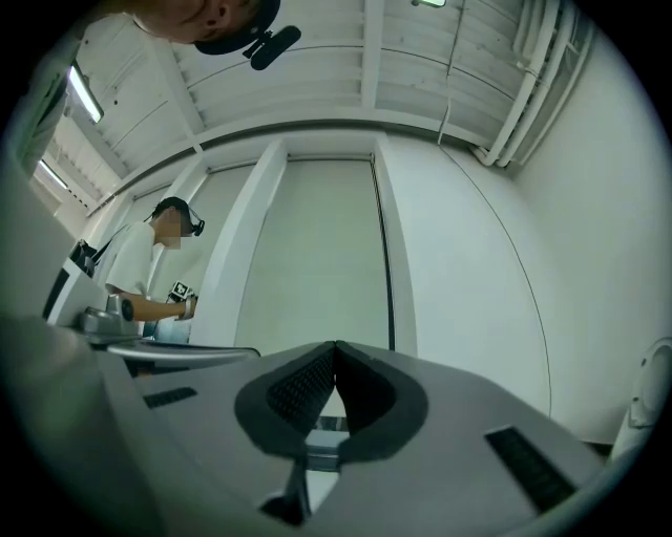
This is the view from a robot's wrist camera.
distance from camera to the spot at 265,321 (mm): 682
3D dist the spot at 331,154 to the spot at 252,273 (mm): 1185
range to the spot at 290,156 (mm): 1237
